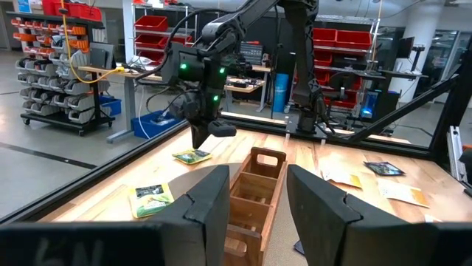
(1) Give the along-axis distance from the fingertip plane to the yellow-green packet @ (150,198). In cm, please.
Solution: 23.3 cm
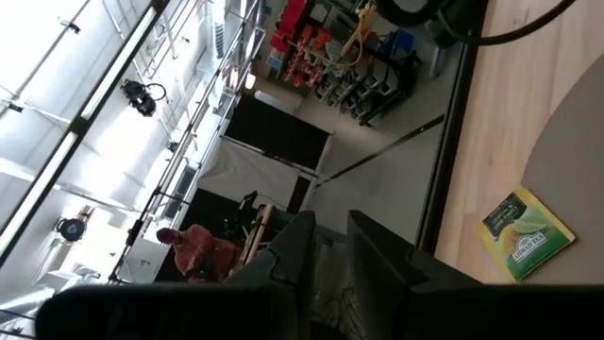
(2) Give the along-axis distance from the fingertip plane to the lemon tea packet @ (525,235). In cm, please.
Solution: 14.2 cm
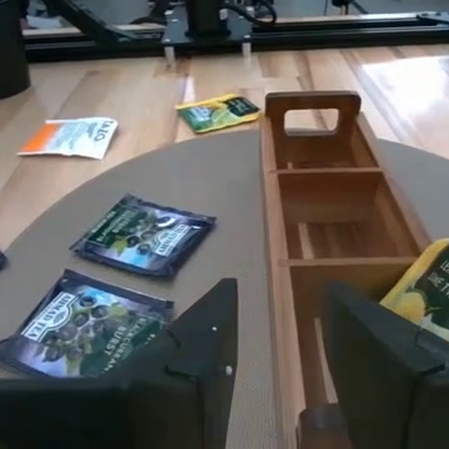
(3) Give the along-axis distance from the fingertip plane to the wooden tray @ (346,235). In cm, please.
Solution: 14.6 cm
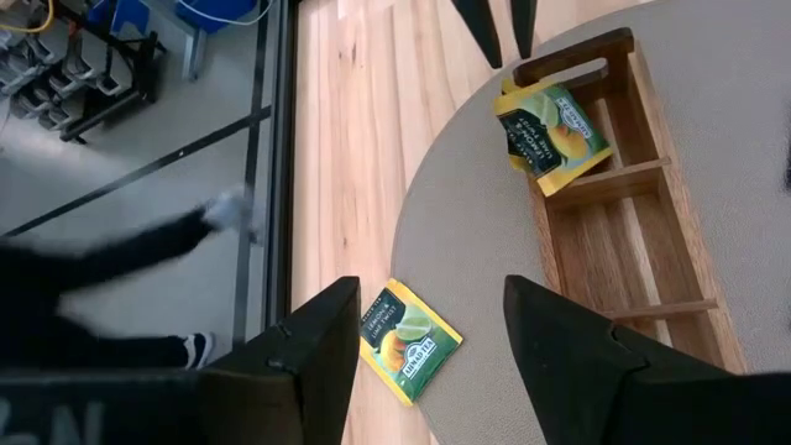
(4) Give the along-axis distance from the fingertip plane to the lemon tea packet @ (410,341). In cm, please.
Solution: 15.7 cm
